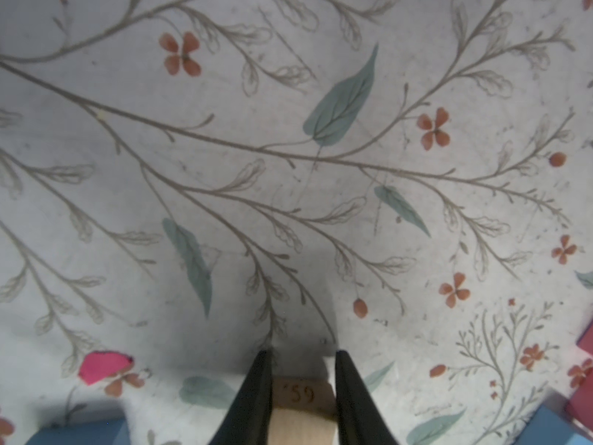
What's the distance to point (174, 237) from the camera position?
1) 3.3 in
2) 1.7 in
1
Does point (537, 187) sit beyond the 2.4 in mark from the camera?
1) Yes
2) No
1
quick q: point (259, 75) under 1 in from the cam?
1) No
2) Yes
1
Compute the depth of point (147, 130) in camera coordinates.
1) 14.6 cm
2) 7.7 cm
2
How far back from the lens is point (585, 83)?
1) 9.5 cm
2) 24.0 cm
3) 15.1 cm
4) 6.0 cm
1
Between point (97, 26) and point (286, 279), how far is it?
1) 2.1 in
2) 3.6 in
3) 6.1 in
2
